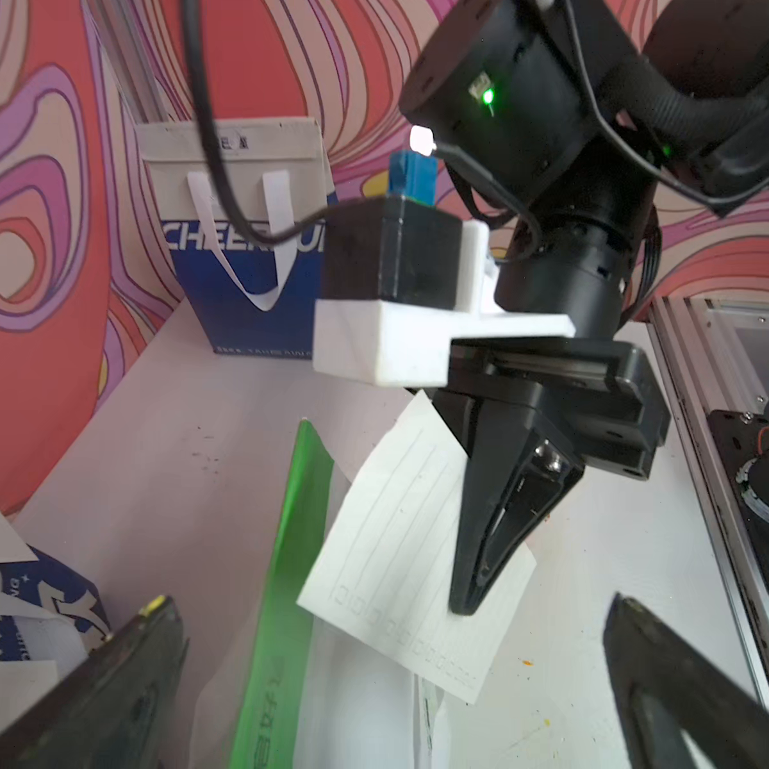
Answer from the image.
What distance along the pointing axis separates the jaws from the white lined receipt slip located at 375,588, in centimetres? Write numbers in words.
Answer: Four centimetres.
